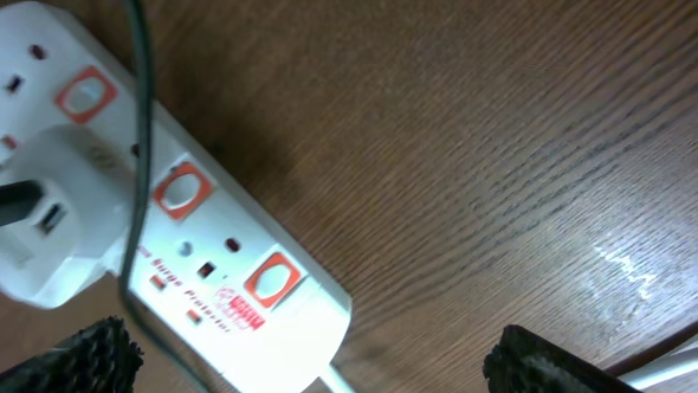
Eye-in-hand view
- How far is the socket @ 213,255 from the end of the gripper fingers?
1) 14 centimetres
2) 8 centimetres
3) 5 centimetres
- 2
